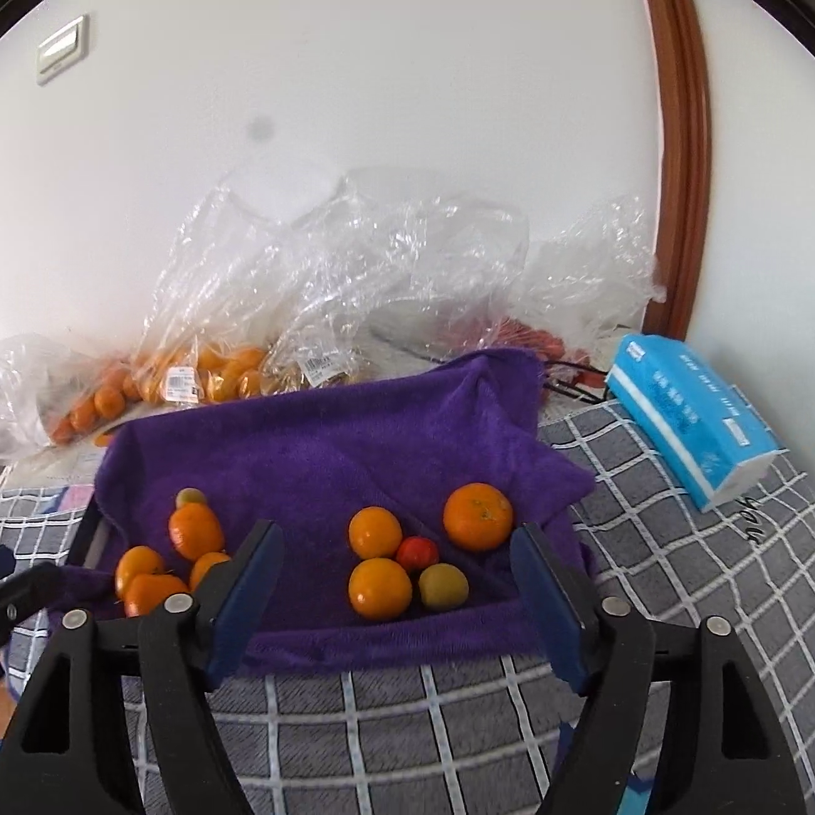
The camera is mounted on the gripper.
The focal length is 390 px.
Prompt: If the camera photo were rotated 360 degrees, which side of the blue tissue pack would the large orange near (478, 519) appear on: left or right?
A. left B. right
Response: A

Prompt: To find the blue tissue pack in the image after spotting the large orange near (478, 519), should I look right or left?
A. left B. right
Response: B

